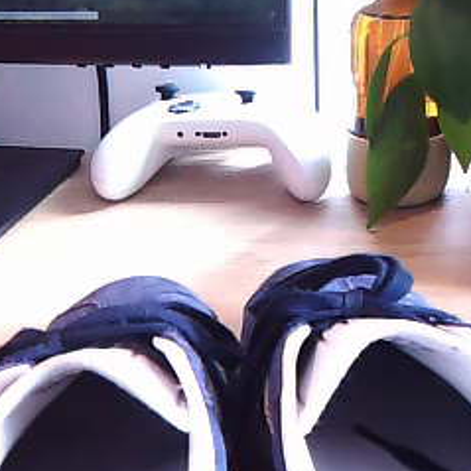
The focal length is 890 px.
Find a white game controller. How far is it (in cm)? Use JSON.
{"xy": [217, 119], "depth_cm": 56.9}
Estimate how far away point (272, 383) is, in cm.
25.9
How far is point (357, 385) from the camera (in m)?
0.269
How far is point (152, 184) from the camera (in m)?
0.605
